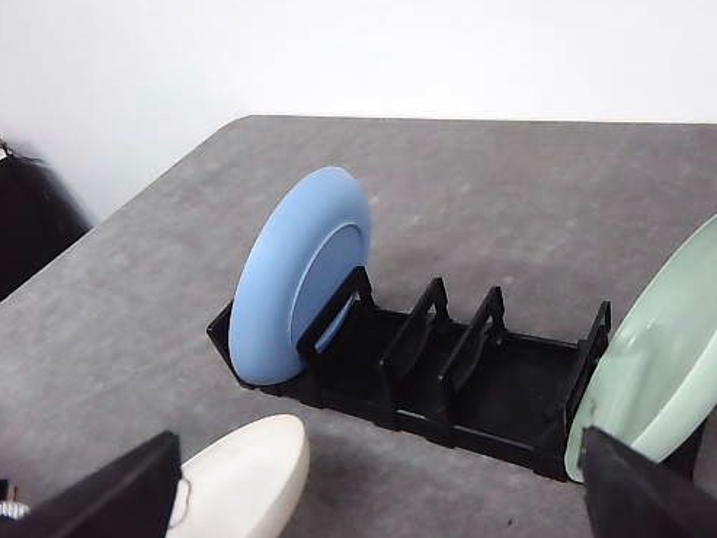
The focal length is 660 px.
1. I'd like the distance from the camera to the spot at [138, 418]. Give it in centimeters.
64.7 cm
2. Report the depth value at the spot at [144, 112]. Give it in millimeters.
1319 mm
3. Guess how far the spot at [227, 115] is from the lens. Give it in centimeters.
118.5 cm
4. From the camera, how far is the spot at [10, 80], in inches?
59.8 in
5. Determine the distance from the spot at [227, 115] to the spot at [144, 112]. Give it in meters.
0.233 m
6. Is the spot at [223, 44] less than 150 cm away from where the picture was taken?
yes
